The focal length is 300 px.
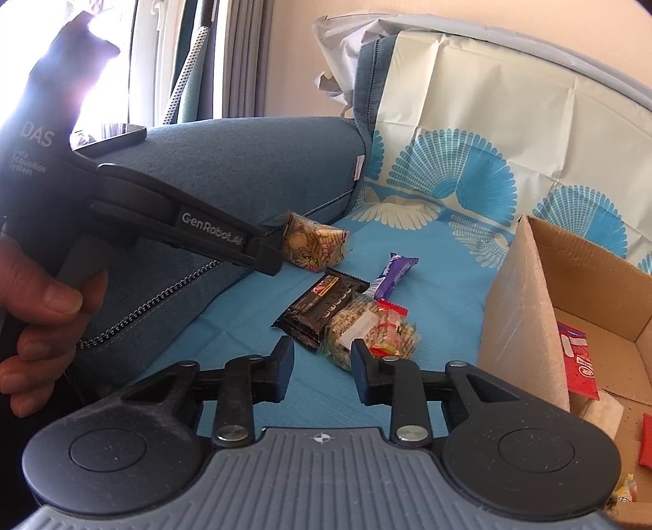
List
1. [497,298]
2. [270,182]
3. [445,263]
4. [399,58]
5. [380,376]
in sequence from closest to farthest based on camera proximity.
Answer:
[380,376], [497,298], [270,182], [445,263], [399,58]

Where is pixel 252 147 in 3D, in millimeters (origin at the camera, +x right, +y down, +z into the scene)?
(-83, -149, 330)

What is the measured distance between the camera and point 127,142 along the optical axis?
22.1cm

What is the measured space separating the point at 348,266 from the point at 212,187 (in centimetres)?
19.8

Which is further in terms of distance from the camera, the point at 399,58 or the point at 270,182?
the point at 399,58

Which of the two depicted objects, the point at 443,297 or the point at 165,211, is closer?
the point at 165,211

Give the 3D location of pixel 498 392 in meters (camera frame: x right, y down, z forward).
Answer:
(0.050, 0.033, 0.071)

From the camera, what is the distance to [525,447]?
0.147 feet

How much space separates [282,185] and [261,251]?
245 millimetres

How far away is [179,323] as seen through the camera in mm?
264

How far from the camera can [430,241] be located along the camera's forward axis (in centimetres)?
47.9

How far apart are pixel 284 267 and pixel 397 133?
14.86 inches

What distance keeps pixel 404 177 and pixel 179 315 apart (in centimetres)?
48.5

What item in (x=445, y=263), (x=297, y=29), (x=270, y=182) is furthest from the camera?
(x=297, y=29)

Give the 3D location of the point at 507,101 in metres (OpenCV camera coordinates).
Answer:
(0.363, -0.339, 0.447)

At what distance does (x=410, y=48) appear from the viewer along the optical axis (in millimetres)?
500

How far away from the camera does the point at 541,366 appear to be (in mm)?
118

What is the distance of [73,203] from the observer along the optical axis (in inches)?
3.45

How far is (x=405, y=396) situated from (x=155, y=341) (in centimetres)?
23.4

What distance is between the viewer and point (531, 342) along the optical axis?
0.146 m

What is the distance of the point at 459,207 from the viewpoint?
53.6 cm

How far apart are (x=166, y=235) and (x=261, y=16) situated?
3.327 feet
